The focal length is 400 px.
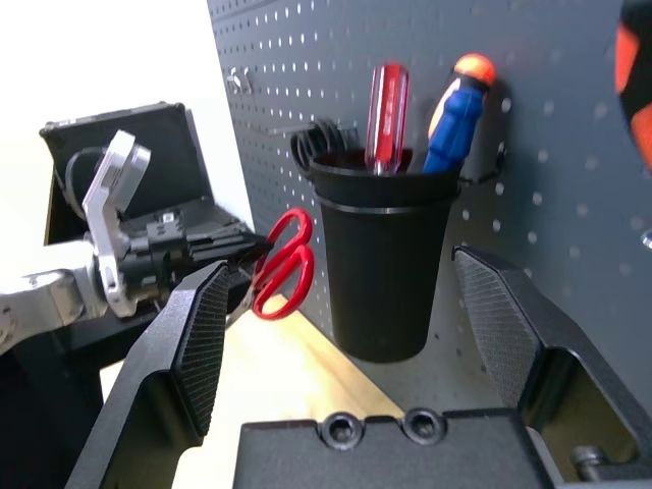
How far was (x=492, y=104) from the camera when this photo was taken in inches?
8.68

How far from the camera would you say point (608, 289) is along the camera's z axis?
190mm

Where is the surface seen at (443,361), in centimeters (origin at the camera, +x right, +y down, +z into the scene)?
(10.5, 10.0, 34.3)

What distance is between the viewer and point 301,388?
1.615 feet

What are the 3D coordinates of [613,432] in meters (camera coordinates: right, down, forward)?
(0.047, 0.030, 0.064)

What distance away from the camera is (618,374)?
0.637 ft

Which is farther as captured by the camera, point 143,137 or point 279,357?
point 143,137

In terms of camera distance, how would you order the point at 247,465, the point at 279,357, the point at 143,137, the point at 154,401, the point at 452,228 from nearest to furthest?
the point at 247,465 < the point at 154,401 < the point at 452,228 < the point at 279,357 < the point at 143,137

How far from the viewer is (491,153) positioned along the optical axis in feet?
0.754

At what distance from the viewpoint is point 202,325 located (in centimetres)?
9.8

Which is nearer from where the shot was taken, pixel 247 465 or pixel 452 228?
pixel 247 465

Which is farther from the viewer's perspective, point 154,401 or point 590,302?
point 590,302

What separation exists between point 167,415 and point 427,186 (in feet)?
0.520

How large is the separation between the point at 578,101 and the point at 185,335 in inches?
7.75

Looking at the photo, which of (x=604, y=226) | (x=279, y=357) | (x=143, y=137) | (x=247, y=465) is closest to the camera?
(x=247, y=465)

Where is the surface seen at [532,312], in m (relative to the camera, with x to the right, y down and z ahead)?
(0.045, 0.014, 0.085)

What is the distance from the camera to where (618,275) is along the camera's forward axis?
0.184m

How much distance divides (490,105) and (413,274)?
0.103 meters

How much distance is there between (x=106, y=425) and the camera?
70 millimetres

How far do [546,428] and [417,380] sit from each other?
1.078 ft

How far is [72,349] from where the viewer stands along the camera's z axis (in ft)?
2.570

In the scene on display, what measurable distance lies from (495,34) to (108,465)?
0.796 ft

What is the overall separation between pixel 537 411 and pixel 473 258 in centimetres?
4.2
